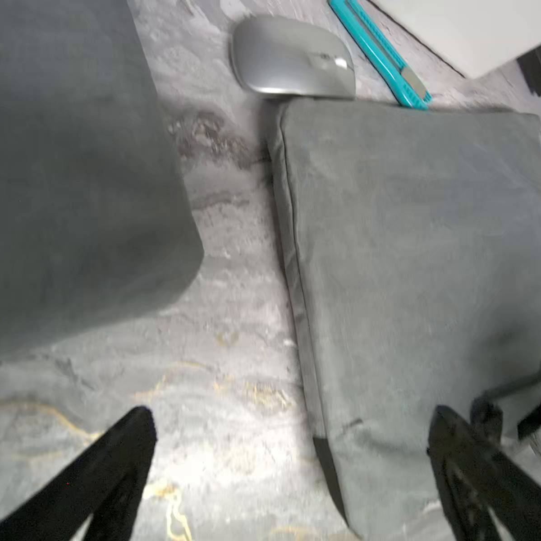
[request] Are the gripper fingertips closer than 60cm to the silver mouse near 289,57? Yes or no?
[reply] yes
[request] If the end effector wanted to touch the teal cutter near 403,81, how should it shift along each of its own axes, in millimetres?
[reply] 106mm right; 101mm up; 275mm forward
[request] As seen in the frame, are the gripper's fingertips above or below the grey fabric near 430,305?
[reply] below
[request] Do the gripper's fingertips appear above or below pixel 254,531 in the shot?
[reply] above
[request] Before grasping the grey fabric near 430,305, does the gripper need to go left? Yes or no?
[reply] no
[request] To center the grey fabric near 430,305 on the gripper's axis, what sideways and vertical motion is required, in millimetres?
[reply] 110mm right; 52mm down
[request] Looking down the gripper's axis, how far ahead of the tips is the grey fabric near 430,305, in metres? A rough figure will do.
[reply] 0.14m
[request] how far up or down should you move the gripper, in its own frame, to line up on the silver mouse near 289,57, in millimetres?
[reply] 116mm up
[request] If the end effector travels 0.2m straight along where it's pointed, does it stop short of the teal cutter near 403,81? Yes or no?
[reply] yes
